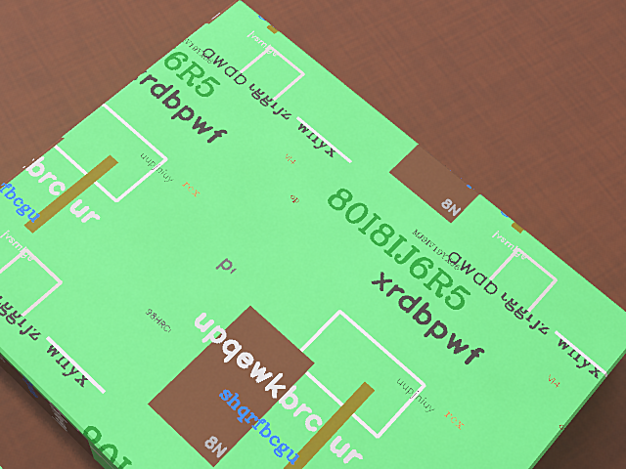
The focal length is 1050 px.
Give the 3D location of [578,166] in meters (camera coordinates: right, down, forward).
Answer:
(0.084, -0.021, 0.329)

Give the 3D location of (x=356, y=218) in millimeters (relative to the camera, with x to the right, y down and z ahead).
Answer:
(12, -4, 288)

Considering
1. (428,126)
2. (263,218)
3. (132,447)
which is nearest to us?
(132,447)

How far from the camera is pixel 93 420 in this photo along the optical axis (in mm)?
256

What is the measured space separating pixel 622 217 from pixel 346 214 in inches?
3.66

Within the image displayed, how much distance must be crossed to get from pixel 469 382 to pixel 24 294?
0.116 metres

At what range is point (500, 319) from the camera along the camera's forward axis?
0.279m

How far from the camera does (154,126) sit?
0.294 metres

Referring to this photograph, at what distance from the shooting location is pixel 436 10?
0.351 metres

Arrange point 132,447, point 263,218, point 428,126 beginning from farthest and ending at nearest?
point 428,126 → point 263,218 → point 132,447

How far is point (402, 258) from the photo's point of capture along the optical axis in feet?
0.932

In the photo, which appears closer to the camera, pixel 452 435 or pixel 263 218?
pixel 452 435

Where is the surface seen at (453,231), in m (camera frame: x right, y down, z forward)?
(0.039, -0.001, 0.289)

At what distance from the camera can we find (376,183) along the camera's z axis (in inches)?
11.55

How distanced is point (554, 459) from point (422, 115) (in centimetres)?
11.4

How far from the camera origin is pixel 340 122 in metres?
0.301

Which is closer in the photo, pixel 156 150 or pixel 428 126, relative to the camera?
pixel 156 150

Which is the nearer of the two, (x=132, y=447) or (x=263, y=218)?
(x=132, y=447)

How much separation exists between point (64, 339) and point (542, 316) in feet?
0.412

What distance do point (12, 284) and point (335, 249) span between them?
3.35 inches

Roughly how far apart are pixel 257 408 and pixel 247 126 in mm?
83

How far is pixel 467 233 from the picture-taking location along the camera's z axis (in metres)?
0.290

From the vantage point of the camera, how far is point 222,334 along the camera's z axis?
0.882ft
